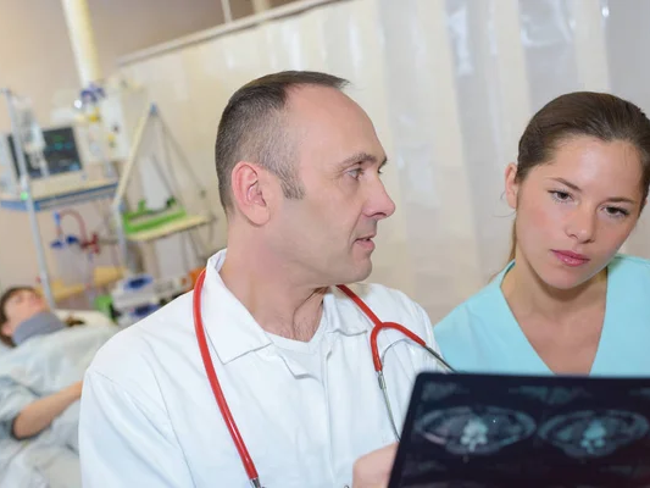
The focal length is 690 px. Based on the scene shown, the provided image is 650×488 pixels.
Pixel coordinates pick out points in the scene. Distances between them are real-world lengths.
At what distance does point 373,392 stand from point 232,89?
2360 millimetres

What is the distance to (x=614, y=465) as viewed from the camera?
1.98 ft

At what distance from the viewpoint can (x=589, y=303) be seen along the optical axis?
54.4 inches

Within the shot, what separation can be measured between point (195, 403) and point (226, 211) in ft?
1.11

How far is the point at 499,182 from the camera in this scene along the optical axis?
2304mm

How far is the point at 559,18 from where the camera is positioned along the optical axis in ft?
6.61

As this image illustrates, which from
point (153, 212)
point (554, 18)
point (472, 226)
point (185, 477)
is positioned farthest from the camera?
point (153, 212)

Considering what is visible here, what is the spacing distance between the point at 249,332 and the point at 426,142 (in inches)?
61.7

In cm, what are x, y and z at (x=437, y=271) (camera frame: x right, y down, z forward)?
(42, 10, 259)

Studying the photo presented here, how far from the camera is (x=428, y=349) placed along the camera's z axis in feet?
3.86

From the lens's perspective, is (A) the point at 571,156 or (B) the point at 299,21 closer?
(A) the point at 571,156

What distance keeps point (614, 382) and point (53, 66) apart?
3.97m

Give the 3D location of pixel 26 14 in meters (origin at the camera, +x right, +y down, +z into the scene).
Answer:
(-1.65, -1.27, 3.81)

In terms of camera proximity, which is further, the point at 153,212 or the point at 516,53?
the point at 153,212

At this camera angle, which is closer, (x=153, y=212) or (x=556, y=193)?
(x=556, y=193)

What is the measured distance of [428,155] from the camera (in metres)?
2.48

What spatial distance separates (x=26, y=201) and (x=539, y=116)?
2.56m

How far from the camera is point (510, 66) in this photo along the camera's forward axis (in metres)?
2.15

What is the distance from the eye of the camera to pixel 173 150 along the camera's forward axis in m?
3.86

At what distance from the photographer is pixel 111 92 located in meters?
3.51

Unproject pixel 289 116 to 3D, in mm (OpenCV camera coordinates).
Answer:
(-56, -200, 1083)

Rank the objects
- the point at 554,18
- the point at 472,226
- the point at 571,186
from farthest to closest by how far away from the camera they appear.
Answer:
the point at 472,226 > the point at 554,18 > the point at 571,186

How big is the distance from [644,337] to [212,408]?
833mm
